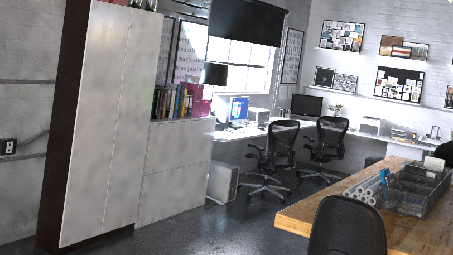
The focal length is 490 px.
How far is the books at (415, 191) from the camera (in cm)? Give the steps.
Opposite edges: (403, 188), (431, 194)
Real size: about 20.5 cm
Size in the image = sqrt((431 - 403)^2 + (194 - 188)^2) = 29 px
Distance from the camera = focal length * real size / size in the image = 490 * 20.5 / 29 = 346.4 cm
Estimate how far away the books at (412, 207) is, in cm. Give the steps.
Opposite edges: (400, 204), (423, 210)
Real size: about 15.7 cm
Size in the image = sqrt((423 - 400)^2 + (210 - 204)^2) = 24 px
Distance from the camera = focal length * real size / size in the image = 490 * 15.7 / 24 = 320.5 cm
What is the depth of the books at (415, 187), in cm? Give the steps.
Opposite edges: (393, 182), (432, 191)
Real size: about 28.8 cm
Size in the image = sqrt((432 - 393)^2 + (191 - 182)^2) = 40 px
Distance from the camera = focal length * real size / size in the image = 490 * 28.8 / 40 = 352.8 cm
